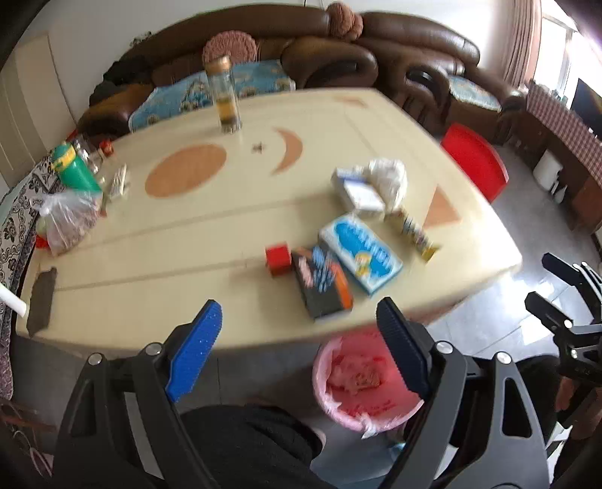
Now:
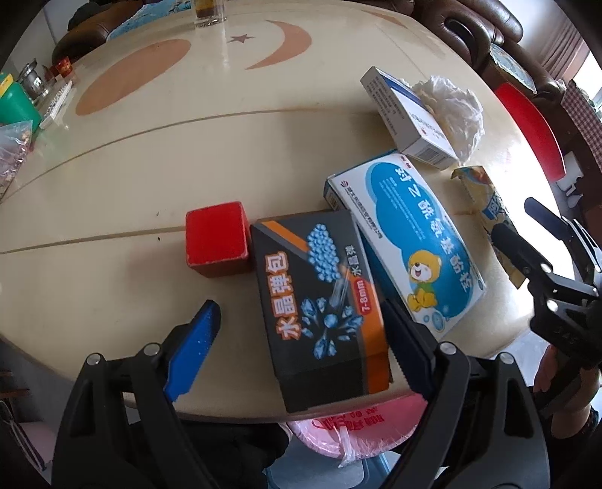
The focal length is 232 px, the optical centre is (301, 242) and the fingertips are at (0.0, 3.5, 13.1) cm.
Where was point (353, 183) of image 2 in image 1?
[328, 230]
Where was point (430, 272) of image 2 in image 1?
[365, 260]
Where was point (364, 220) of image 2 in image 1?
[334, 245]
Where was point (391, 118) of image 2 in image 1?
[344, 198]
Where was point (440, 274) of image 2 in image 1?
[371, 261]
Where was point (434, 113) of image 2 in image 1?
[373, 185]
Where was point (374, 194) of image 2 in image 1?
[337, 234]
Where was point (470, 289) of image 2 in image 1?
[391, 266]
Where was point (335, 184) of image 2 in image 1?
[321, 231]
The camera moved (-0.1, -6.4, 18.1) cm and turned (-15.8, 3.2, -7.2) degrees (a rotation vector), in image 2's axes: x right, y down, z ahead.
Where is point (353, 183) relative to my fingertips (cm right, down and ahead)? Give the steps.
In image 1: (328, 230)
Lens distortion: small
Without the rotation = (328, 230) rotated by (15.8, -3.2, 7.2) degrees = (321, 167)
Shift in x = 321 - 353 = -32 px
Pixels from centre = 321 - 301 = 20 px
Depth = (focal length × move right - pixels from centre × move ahead) / shift = (232 × (-0.1) - 20 × 18.1) / (-32) = (-23.2 - 362) / (-32) = -385.2 / (-32) = 12.0 cm
Right of the camera = (x - centre x) × depth / focal length = (353 - 301) × 12.0 / 232 = 2.7 cm
Down from the camera = (y - centre y) × depth / focal length = (183 - 242) × 12.0 / 232 = -3.1 cm
From the fingertips = (right, down, depth) - fingertips = (2.7, -3.1, 12.0) - (0.0, 3.5, 13.1) = (2.7, -6.6, -1.1) cm
Would closing now pinch that exact spot? no
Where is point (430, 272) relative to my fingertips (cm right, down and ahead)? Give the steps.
In image 1: (365, 260)
Lens distortion: too large to triangulate
Depth ≈ 11.2 cm
Right of the camera ≈ 7.1 cm
Down from the camera ≈ 1.7 cm
From the fingertips = (right, down, depth) - fingertips = (7.1, 1.7, 11.2) - (0.0, 3.5, 13.1) = (7.1, -1.8, -1.9) cm
Would closing now pinch that exact spot? no
